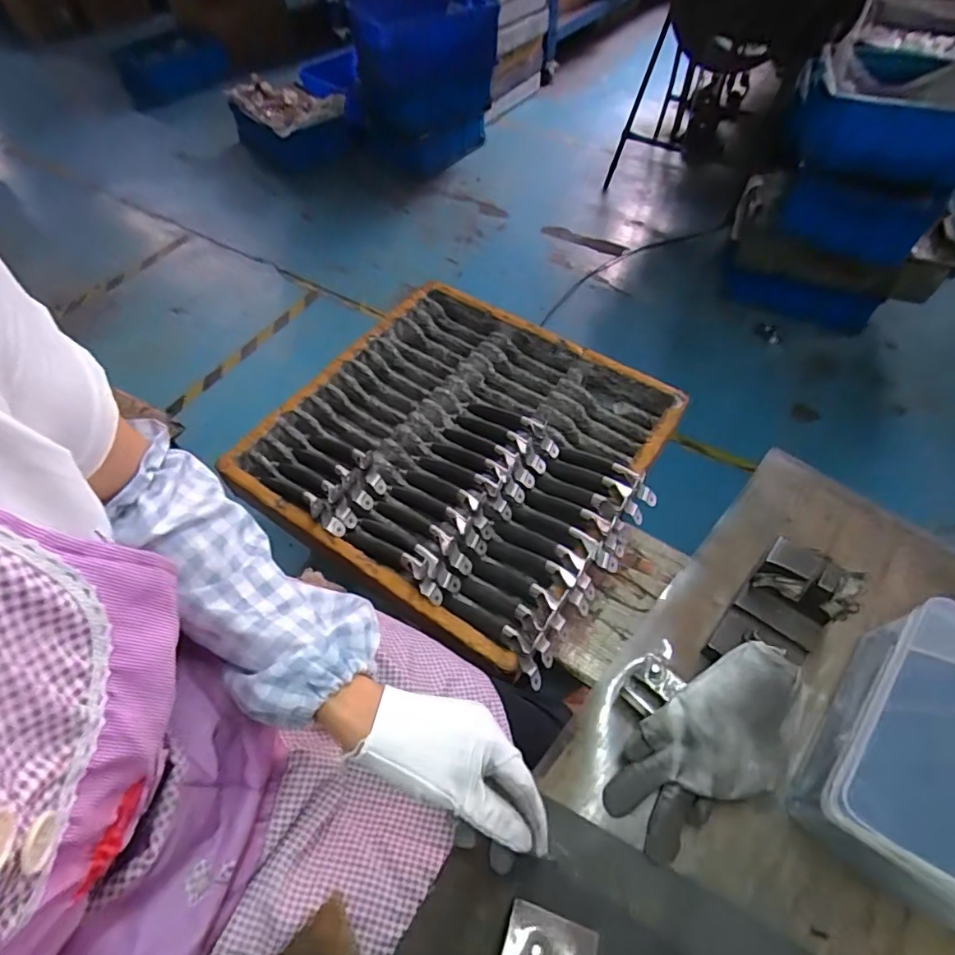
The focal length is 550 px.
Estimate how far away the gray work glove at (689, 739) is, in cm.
37.4
